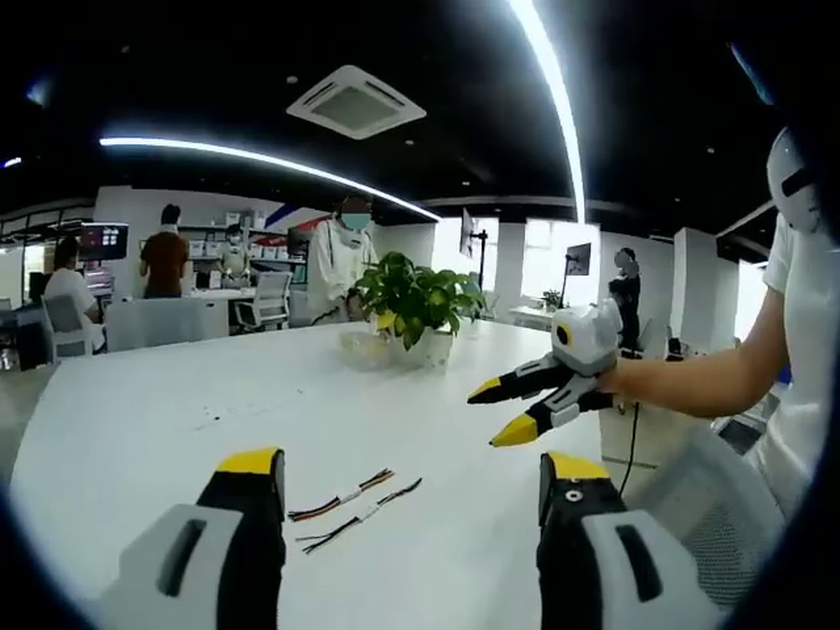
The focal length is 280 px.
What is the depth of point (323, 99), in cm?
181.4
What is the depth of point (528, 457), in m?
0.39
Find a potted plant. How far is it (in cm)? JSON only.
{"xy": [418, 302], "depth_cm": 74.6}
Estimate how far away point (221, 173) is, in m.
3.75
